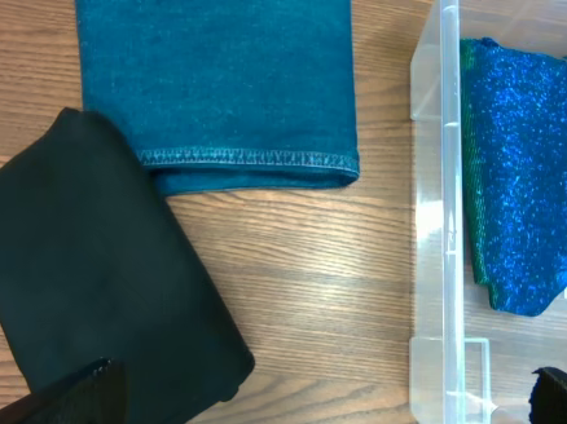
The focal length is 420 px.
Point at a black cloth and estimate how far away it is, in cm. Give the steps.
Pixel: (102, 291)
Edge pixels: (5, 335), (183, 233)
Size in the image = √((183 − 5)² + (335 − 233)²) = 205 px
Real size ≈ 14.5 cm
Distance = focal length × real size ÷ size in the image = 420 × 14.5 ÷ 205 = 29.7 cm
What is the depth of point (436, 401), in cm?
26.4
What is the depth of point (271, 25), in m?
0.34
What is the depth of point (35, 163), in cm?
28.8
